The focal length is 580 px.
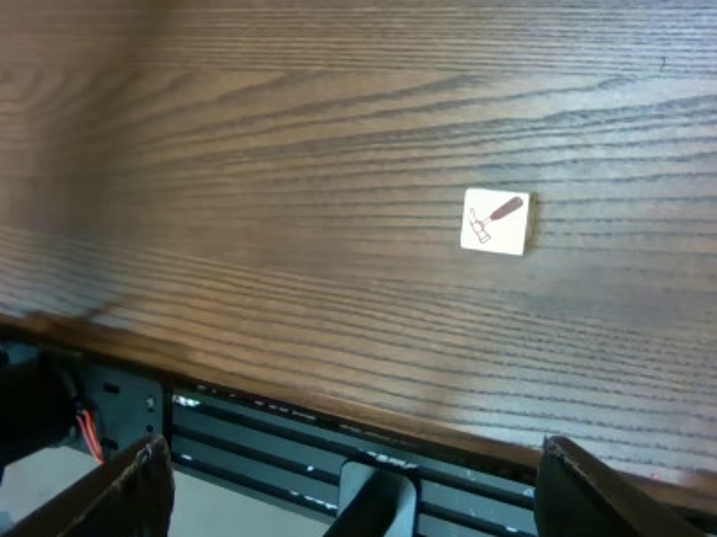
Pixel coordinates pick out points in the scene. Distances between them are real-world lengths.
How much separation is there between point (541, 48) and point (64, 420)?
0.385 meters

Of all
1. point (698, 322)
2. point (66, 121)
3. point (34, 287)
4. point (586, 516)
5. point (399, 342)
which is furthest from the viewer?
point (34, 287)

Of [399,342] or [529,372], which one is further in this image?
[399,342]

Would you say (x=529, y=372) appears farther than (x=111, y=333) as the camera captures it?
No

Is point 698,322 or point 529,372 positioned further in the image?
point 529,372

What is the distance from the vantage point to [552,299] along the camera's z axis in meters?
0.302

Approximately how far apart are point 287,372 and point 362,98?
17.6 cm

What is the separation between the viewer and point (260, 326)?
0.375 meters

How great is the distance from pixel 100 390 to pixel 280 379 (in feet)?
0.446

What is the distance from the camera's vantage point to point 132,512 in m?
0.079

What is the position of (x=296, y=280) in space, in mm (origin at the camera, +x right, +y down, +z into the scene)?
(-39, 7, 361)

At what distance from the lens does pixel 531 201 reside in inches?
11.71

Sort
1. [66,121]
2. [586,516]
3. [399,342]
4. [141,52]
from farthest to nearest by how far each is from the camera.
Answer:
[66,121], [141,52], [399,342], [586,516]

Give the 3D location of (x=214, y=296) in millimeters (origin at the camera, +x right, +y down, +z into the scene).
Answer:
(-97, 18, 387)

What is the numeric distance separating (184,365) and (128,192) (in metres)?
0.128

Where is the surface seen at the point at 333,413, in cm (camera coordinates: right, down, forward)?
(-1.6, 9.0, 36.2)

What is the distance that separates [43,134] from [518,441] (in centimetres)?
39.7

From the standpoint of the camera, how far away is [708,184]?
10.53 inches

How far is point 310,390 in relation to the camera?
367mm

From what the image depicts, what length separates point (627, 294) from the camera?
28.7 centimetres

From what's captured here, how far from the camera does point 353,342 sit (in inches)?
13.79

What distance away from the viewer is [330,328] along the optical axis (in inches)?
13.99
